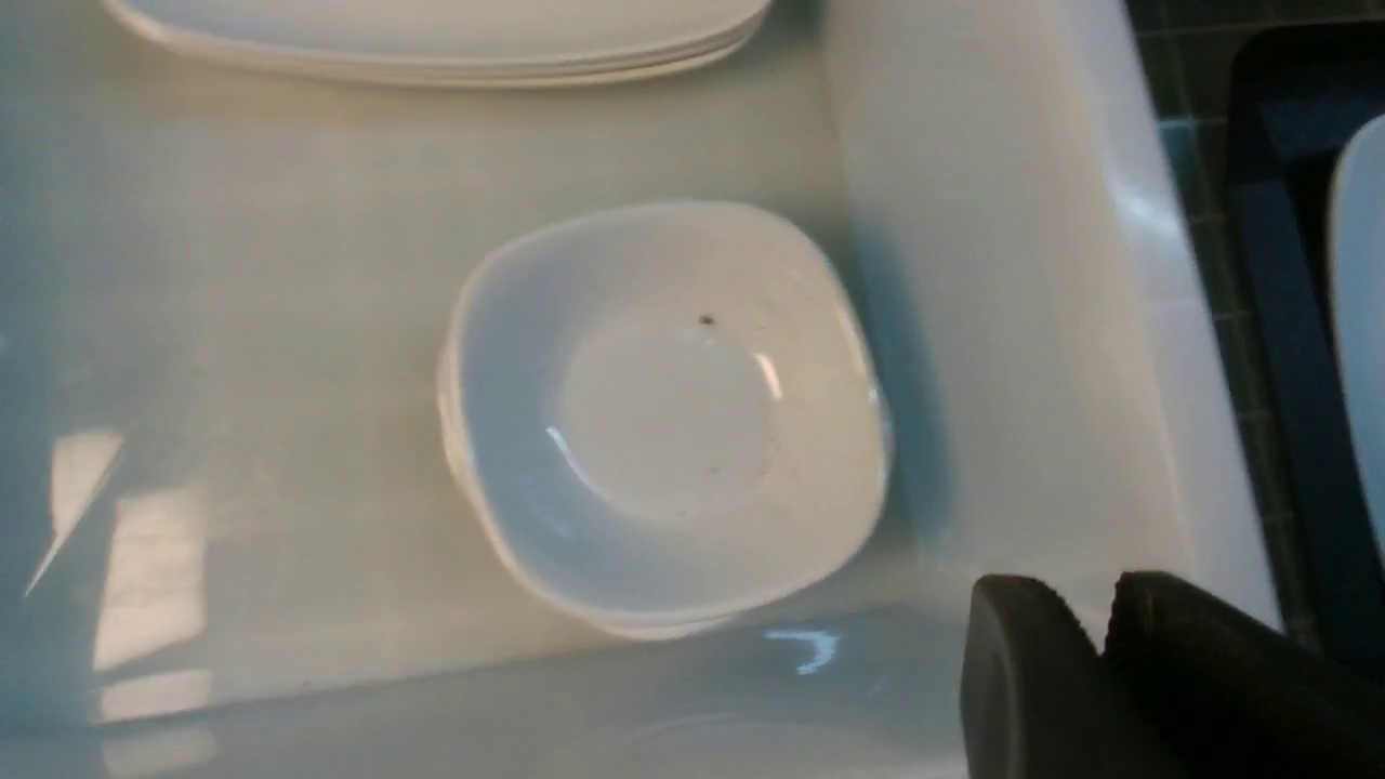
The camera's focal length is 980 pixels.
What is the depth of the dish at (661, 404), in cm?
29.1
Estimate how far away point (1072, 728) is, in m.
0.086
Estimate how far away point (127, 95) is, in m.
0.349
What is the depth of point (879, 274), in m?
0.362
